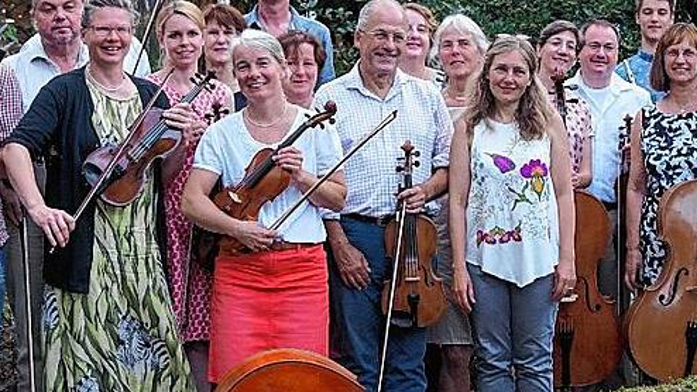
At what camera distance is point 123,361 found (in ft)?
18.5

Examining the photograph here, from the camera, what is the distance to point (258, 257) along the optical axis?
5551mm

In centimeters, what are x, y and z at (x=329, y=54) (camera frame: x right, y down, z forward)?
(-9, -66, 708)

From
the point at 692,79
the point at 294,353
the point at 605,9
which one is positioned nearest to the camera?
the point at 294,353

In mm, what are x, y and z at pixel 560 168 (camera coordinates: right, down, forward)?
(853, -111, 6122)

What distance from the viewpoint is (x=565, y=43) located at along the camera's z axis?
7112mm

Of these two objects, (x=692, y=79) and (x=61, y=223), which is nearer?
(x=61, y=223)

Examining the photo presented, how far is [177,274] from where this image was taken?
19.4 ft

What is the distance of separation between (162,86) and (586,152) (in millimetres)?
2010

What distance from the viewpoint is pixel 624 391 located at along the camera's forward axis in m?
4.45

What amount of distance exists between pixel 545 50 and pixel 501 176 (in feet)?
4.25

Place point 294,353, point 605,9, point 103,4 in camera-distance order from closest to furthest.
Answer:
point 294,353, point 103,4, point 605,9

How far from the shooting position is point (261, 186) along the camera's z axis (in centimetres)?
551

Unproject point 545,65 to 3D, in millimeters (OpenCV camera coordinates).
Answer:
(922, -611, 7150)

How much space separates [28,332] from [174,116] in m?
0.96

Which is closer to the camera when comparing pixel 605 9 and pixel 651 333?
pixel 651 333

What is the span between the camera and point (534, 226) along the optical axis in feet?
19.8

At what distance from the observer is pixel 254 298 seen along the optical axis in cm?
556

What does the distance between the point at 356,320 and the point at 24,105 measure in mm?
1510

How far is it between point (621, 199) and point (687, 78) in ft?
2.03

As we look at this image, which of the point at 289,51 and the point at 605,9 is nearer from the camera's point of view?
the point at 289,51

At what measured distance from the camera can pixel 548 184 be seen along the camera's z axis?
6094 mm

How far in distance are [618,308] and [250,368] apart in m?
2.64
